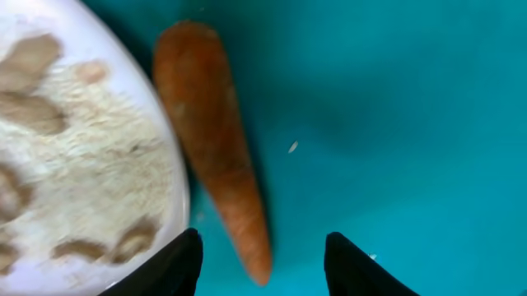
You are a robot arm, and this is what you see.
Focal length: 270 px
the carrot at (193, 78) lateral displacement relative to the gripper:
Left by 2 centimeters
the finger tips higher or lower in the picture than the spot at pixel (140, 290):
Higher
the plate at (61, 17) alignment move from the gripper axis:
Left by 7 centimeters, up by 7 centimeters
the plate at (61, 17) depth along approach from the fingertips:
4 centimeters
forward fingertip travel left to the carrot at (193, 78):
2 centimeters
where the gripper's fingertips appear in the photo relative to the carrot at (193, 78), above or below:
Below
